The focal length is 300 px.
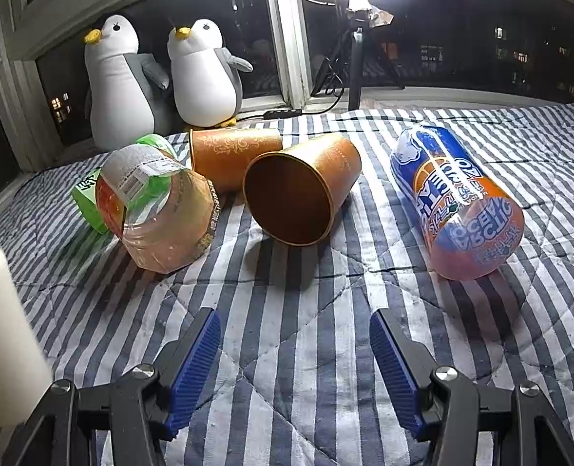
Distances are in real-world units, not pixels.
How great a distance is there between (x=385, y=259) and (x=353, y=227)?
42 mm

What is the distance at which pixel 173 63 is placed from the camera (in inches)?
17.70

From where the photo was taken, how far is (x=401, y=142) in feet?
0.72

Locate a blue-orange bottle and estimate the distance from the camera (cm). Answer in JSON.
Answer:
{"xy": [458, 210], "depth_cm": 14.1}

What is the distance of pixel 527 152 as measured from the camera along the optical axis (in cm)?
29.0

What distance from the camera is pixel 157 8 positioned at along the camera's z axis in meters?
0.45

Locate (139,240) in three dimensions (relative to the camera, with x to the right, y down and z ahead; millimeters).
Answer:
(-100, 5, 188)

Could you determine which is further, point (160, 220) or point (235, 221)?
point (235, 221)

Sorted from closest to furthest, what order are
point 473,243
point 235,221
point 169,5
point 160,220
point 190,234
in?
point 473,243 → point 160,220 → point 190,234 → point 235,221 → point 169,5

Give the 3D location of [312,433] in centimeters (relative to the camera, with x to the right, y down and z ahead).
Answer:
(1.1, 9.4, 11.8)

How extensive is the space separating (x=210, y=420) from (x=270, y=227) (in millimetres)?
148

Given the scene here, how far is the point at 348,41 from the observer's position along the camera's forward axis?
42.5 centimetres

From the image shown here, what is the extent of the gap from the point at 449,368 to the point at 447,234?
0.09 metres

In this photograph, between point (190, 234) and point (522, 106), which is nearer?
point (190, 234)

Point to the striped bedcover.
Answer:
(561,336)

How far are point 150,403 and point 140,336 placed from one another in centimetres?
12.7

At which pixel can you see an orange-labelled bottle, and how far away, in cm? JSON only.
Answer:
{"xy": [161, 214], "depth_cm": 19.2}

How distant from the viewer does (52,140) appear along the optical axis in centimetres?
62.7

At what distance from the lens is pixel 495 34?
1.370 ft

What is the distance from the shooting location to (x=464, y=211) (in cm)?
14.1
